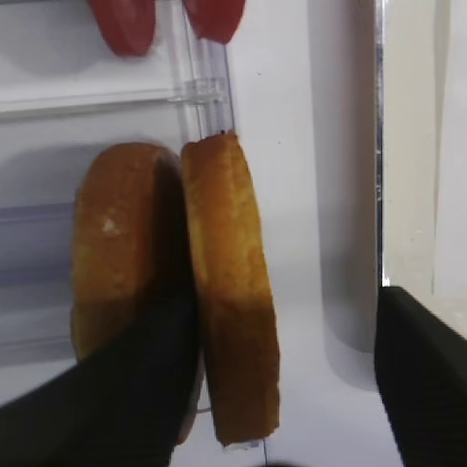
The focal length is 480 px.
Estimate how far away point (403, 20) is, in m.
0.190
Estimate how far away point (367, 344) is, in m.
0.244
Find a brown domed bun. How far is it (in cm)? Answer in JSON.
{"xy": [238, 320], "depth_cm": 11.4}
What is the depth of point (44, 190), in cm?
20.4
